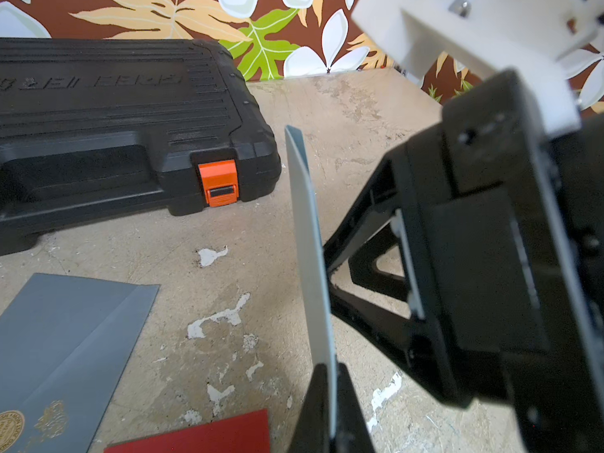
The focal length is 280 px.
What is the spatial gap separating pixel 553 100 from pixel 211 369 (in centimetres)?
26.9

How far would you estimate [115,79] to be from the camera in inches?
13.84

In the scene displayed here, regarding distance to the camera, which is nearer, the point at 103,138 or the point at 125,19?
the point at 103,138

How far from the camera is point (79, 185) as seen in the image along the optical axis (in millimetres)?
303

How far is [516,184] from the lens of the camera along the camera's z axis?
4.2 cm

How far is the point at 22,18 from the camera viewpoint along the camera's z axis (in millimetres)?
399

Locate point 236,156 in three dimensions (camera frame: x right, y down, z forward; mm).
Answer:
(-66, -69, 303)

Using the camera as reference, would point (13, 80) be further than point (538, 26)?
Yes

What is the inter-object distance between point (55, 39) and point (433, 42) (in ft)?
1.613

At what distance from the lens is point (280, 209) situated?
359 mm

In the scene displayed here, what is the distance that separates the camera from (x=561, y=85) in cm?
5.6

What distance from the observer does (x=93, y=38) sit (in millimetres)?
403

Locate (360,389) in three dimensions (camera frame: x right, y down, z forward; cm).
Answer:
(5.2, 13.4, 24.4)

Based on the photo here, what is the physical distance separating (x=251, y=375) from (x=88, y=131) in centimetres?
26.2

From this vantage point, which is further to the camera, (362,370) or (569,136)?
(362,370)

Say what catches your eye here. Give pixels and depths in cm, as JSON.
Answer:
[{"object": "counter", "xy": [367, 118], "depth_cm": 51.4}]

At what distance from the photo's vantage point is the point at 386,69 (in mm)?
667

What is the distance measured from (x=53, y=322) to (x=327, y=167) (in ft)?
1.088
